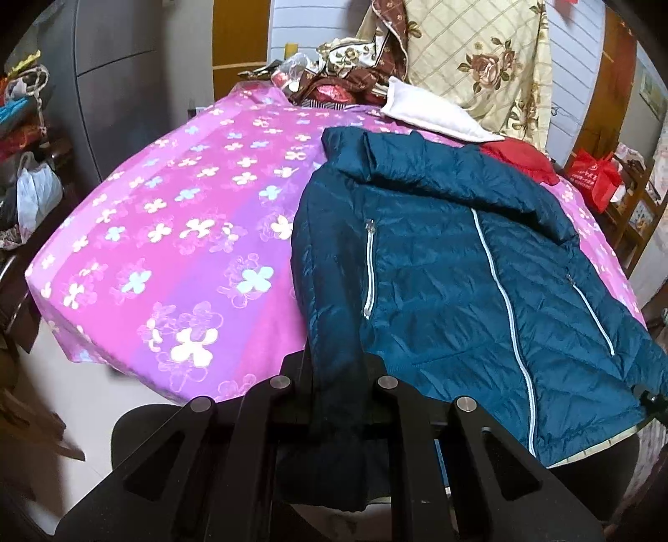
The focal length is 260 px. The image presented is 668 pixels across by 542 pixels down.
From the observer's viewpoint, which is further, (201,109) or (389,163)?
(201,109)

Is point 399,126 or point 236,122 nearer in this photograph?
point 236,122

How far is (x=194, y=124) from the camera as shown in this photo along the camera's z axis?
552 millimetres

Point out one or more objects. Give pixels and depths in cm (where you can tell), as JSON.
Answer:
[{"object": "pink flowered bedspread", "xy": [167, 234], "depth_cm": 29.7}, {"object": "teal quilted jacket", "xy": [439, 271], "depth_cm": 26.0}, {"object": "red bag", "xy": [595, 177]}, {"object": "red garment", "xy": [522, 161], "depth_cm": 60.3}, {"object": "white pillow", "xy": [434, 117], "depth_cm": 67.9}]

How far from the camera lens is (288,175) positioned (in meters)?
0.409

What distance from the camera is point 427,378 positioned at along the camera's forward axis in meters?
0.180

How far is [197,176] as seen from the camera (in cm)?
39.6

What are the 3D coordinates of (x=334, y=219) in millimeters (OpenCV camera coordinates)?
(3, -45, 217)

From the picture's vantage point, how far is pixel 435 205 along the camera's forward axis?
0.347 m

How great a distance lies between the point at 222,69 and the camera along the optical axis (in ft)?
3.234

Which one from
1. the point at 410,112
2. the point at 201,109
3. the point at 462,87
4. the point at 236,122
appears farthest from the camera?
the point at 201,109

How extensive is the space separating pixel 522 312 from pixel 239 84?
118.2 centimetres

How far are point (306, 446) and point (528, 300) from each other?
299 mm

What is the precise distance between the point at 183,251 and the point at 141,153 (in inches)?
17.31

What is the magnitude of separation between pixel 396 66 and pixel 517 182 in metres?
0.831

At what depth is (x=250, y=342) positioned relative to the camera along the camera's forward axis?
8.61 inches

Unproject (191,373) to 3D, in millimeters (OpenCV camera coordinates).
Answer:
(-122, 88, 191)

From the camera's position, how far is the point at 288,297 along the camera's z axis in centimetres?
25.5
